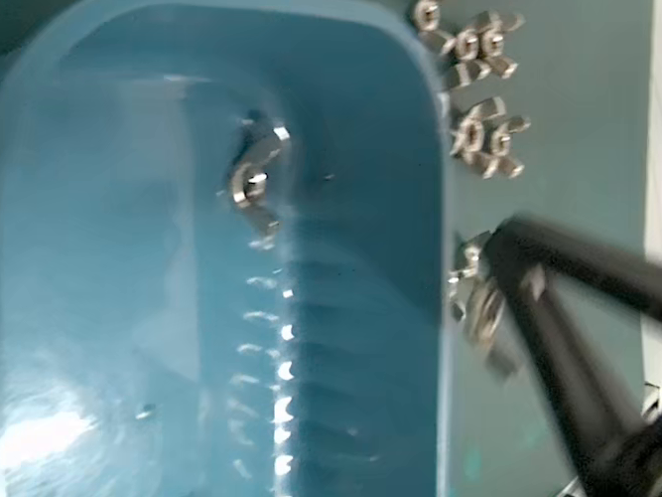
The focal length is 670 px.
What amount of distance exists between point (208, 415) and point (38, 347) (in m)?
0.074

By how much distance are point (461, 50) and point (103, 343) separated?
231 mm

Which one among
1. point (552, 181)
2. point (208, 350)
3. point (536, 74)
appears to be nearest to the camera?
point (208, 350)

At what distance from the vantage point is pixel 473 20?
1.169 ft

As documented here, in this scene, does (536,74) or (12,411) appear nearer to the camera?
(12,411)

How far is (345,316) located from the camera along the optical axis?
0.257 m

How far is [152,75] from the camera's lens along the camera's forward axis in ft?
0.661

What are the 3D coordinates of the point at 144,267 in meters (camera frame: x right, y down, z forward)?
(-0.061, 0.006, 0.210)

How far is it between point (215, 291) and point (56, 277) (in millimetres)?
63

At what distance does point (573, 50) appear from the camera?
0.464 meters

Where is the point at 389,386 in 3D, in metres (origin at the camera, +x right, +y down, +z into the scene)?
(0.019, 0.045, 0.252)

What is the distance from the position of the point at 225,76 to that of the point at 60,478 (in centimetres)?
13.1

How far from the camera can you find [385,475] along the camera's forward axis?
25.8 centimetres

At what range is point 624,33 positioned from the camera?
0.534 metres

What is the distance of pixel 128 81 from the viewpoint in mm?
196

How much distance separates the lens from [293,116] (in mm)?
248

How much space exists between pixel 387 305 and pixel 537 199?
22.5cm

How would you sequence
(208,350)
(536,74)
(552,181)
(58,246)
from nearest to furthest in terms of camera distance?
(58,246) → (208,350) → (536,74) → (552,181)

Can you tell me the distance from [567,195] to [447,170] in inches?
10.92

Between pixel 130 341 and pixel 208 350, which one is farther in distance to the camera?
pixel 208 350

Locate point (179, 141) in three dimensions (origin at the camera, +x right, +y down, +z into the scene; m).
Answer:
(-0.051, -0.033, 0.214)

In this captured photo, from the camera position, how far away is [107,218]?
197 millimetres

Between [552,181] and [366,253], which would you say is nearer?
[366,253]
